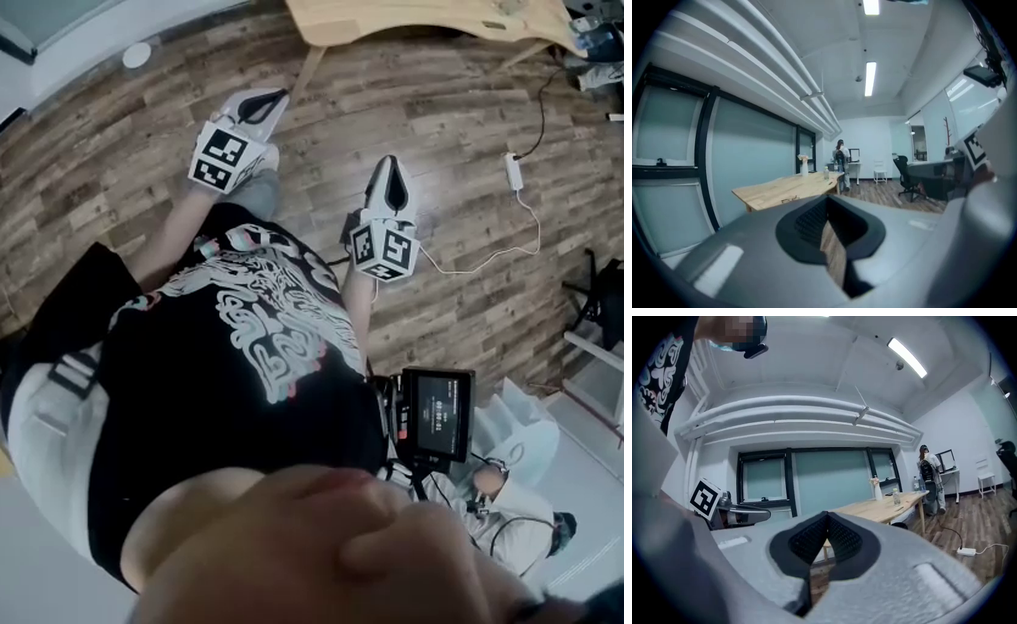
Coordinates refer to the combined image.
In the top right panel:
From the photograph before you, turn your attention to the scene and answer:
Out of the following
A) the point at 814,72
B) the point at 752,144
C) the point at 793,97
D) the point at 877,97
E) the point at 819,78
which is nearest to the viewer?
the point at 752,144

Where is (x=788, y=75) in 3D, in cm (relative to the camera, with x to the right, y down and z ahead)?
(-51.6, -102.8, 96.9)

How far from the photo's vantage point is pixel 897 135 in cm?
362.7

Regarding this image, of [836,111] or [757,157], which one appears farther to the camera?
[836,111]

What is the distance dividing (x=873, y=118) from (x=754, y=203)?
16.468 ft

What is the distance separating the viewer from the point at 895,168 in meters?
3.543

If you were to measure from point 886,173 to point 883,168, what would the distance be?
33.1 cm

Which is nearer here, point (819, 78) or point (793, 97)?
point (793, 97)

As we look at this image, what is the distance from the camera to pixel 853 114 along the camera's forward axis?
14.521 ft

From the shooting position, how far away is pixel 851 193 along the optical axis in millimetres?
2587

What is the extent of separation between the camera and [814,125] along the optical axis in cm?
273.1

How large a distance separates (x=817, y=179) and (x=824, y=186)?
32.2cm

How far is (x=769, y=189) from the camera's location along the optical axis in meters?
0.764

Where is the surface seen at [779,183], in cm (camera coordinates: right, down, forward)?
(-57.2, 39.1, 98.4)

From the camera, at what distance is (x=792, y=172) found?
7.241 ft

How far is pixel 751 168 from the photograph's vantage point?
1.189 m

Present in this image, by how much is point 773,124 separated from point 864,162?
3.882 m
